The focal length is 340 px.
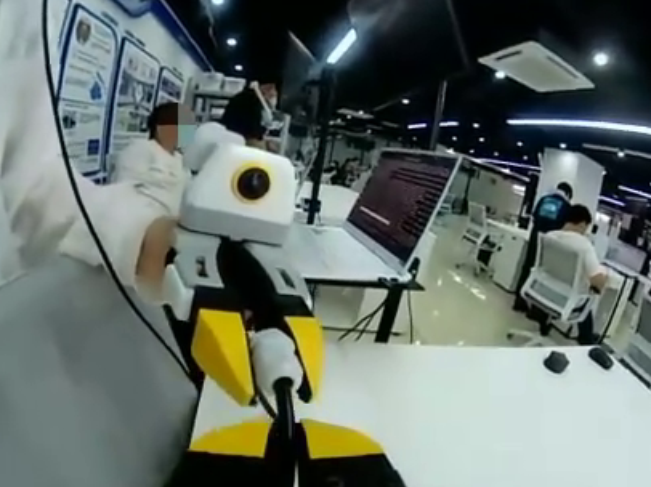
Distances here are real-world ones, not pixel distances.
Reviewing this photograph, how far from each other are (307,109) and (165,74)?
2.415 meters

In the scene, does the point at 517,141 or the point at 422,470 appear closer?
the point at 422,470

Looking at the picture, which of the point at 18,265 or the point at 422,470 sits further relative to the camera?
the point at 422,470

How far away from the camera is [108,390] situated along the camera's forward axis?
0.248 metres

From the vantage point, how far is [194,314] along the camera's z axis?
14.3 centimetres

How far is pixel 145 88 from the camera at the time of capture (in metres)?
2.604

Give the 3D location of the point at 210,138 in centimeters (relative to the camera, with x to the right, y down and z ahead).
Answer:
(-7.8, -7.4, 21.7)

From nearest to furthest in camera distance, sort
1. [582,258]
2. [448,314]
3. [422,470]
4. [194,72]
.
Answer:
[422,470] < [582,258] < [448,314] < [194,72]

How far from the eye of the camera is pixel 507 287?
3819 millimetres

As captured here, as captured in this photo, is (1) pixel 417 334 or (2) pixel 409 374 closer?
(2) pixel 409 374

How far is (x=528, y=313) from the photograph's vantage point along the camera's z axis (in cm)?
316.7

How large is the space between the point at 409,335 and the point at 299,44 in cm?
206.6

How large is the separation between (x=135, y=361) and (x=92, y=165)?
7.522 feet

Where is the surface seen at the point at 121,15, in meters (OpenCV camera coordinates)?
(-1.528, -1.871, 1.848)

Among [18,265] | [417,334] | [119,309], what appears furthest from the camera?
[417,334]

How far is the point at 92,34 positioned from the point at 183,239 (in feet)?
8.121

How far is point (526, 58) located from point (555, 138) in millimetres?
3302

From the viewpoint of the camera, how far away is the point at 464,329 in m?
2.703

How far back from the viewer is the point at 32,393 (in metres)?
0.160

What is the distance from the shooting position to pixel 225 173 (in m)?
0.201

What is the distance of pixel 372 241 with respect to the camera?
2.440ft

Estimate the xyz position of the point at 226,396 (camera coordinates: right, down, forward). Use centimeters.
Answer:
(-13.6, 21.4, 42.5)

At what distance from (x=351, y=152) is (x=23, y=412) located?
5.258 m
